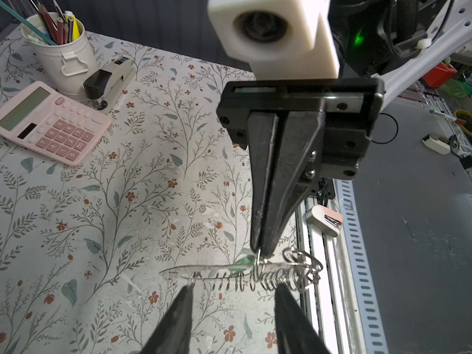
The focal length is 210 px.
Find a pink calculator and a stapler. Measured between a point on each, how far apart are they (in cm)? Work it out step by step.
Pink calculator: at (41, 120), depth: about 37.5 cm
Stapler: at (104, 85), depth: about 41.2 cm
Difference in the image plane: about 11.9 cm
Depth difference = 41.2 - 37.5 = 3.7 cm
Straight-line distance = sqrt(difference in the image plane^2 + depth difference^2) = sqrt(11.9^2 + 3.7^2) = 12.5 cm
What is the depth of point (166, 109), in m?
0.474
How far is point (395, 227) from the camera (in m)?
0.443
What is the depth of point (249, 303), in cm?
32.8
